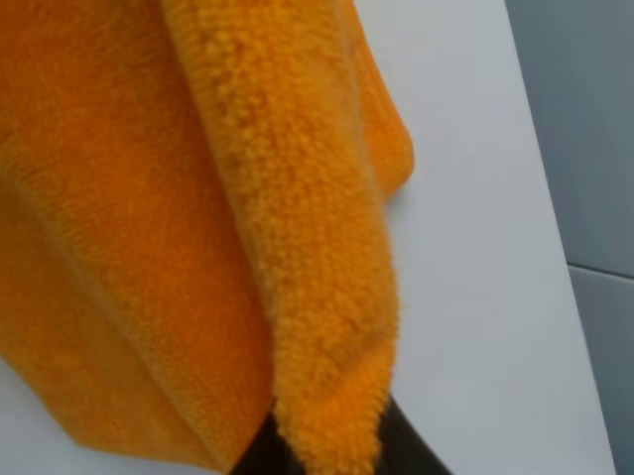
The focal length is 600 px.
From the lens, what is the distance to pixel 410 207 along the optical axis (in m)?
0.282

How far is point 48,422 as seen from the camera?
21.0 cm

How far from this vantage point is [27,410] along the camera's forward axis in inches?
8.04

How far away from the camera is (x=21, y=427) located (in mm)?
204
